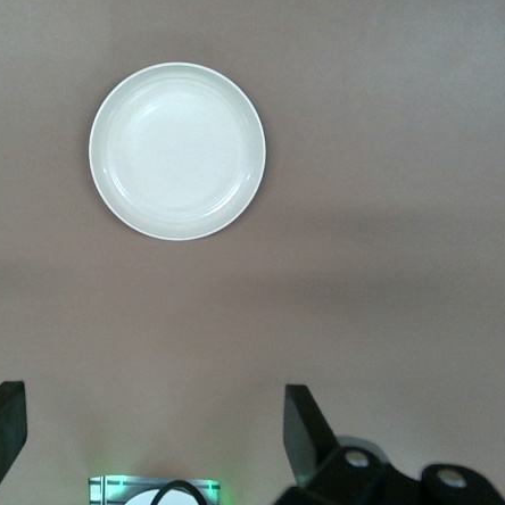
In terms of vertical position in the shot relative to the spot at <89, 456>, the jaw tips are further up.
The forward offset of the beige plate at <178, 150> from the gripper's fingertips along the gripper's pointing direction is 366 millimeters.
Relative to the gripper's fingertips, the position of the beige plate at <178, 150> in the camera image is higher.
